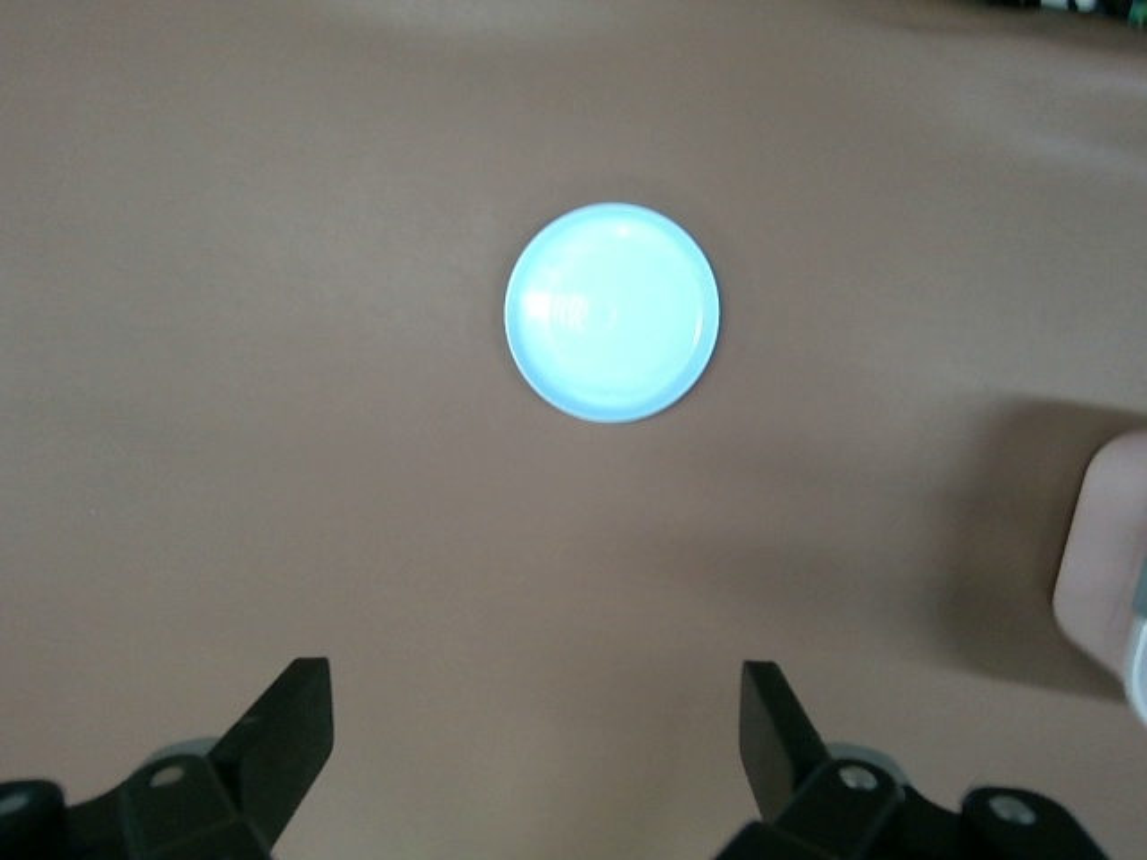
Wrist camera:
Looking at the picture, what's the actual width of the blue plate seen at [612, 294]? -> 18.3 cm.
